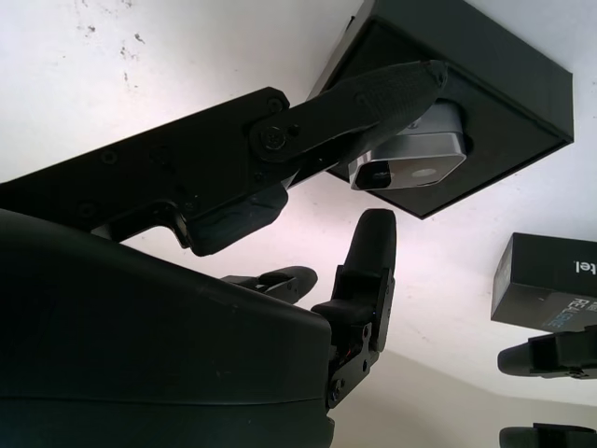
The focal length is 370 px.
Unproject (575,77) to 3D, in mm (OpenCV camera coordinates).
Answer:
(110, -60, 148)

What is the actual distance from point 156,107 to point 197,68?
64 millimetres

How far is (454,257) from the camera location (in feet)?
1.04

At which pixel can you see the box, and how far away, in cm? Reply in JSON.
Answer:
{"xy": [485, 75], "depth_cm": 12.3}

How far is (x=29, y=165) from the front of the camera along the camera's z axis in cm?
43.7

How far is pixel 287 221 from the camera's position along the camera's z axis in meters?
0.36

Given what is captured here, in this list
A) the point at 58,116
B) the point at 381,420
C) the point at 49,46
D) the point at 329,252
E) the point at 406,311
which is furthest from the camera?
the point at 381,420

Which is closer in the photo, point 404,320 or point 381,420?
point 404,320

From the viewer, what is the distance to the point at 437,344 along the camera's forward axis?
59.9 centimetres

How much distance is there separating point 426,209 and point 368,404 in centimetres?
98.1

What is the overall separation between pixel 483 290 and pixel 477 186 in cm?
23.2

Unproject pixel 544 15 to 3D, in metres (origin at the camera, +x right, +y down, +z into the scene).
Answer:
(0.086, -0.076, 0.131)

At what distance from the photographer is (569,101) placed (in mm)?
136

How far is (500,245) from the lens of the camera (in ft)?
0.91

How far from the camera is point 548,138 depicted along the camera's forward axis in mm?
130

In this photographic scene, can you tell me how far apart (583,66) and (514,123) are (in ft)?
0.15

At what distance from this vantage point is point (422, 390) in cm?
104.2

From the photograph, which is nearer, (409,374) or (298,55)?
(298,55)
